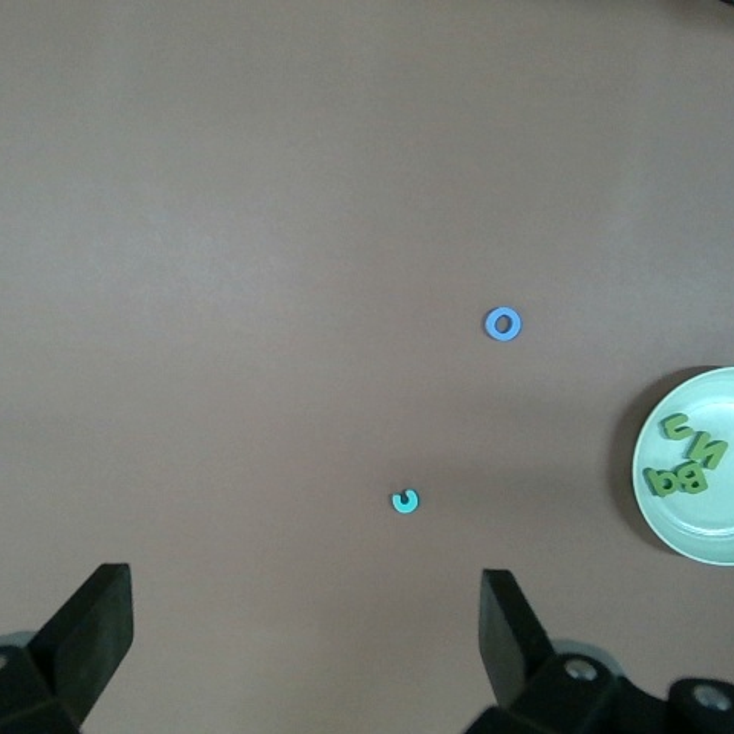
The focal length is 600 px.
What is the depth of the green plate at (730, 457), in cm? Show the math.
Actual size ~ 19.7 cm
Edge pixels: (730, 367), (730, 565)
Size in pixels = 565 - 367 = 198 px
Depth = focal length * actual size / size in pixels = 600 * 19.7 / 198 = 59.7 cm
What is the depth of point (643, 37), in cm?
56.7
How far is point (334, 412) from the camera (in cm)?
60.1
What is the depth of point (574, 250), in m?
0.58
